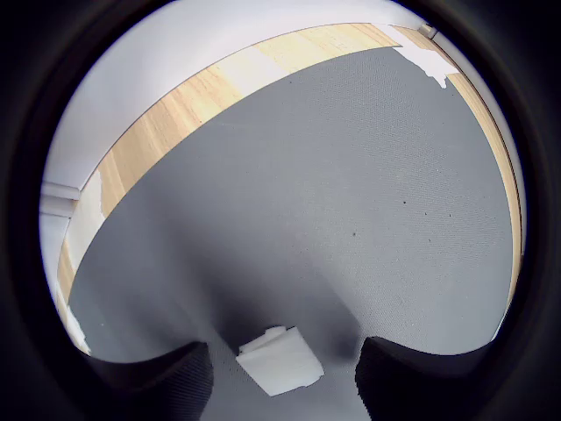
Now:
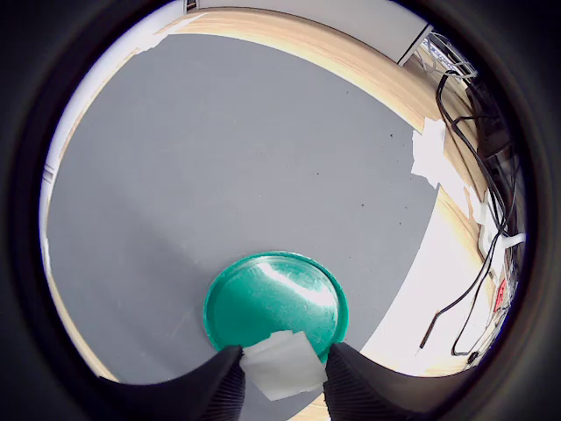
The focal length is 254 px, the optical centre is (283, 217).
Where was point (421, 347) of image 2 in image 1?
out of view
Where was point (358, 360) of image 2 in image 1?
on the gripper
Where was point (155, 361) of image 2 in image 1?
out of view
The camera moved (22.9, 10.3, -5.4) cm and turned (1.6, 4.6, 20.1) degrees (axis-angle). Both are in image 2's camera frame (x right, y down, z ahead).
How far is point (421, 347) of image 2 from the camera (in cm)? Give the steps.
In image 1: out of view, so can't triangulate
Depth by eye ≈ 14.1 cm
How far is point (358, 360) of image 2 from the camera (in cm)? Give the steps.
In image 1: it moves with the camera, so can't triangulate
Depth by eye ≈ 5.9 cm
